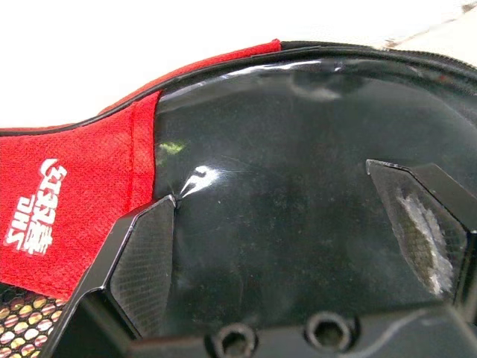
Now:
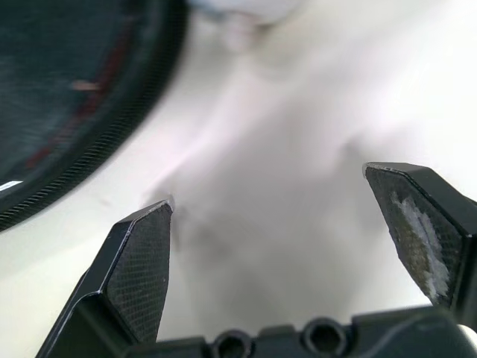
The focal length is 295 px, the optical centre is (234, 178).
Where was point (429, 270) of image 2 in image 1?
on the gripper
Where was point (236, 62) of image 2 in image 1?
out of view
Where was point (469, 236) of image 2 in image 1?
on the gripper
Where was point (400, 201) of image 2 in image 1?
on the gripper
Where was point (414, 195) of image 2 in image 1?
on the gripper
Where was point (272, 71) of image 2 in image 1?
out of view
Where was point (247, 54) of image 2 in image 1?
out of view
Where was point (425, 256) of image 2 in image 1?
on the gripper
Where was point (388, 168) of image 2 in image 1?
on the gripper
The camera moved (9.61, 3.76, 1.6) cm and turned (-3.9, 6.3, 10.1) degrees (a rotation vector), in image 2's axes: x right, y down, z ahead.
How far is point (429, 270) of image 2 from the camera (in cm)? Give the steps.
In image 1: it moves with the camera, so can't triangulate
Estimated depth ≈ 7.0 cm
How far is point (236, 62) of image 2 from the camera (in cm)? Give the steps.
In image 1: out of view, so can't triangulate
Estimated depth ≈ 12.5 cm
